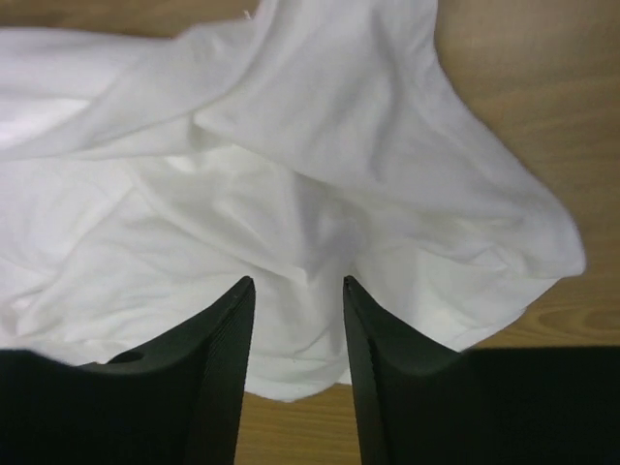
The distance from the camera to pixel (354, 20) comes out to 0.19 m.
Pixel (552, 104) appears at a camera distance of 0.18 m.
The distance between the lens and pixel (561, 318) is 0.22 m.
